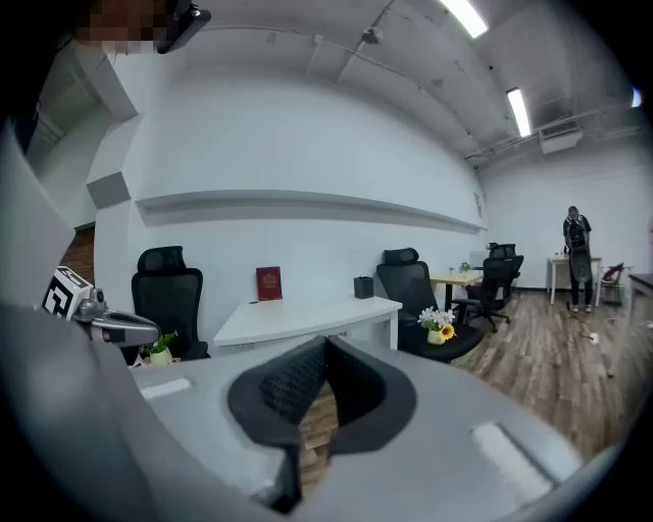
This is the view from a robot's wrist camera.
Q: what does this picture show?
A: A wide-angle gripper camera view of a white-walled room with desks, black mesh chairs and a person standing in the background.
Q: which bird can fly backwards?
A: the hummingbird
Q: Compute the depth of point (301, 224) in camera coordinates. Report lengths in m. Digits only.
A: 1.157
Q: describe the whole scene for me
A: It's a fisheye view of an office-type room with white walls, a wood-look floor and strip lights on the ceiling. A dark gripper is in the foreground, with a white table, black office chairs and some potted flowers beyond it. Someone in dark clothes is standing toward the back right.
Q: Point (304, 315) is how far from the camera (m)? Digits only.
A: 0.667
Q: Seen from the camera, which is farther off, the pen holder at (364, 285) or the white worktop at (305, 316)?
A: pen holder
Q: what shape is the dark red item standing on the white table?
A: It's a flat, upright rectangle.
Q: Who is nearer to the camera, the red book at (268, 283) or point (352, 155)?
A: red book at (268, 283)
